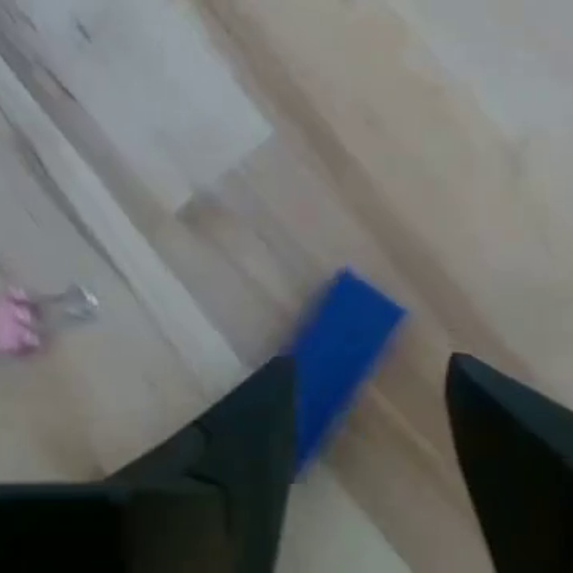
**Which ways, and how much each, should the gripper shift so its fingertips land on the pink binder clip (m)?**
Should be 0.087 m to the left, 0.003 m up and 0.024 m forward.

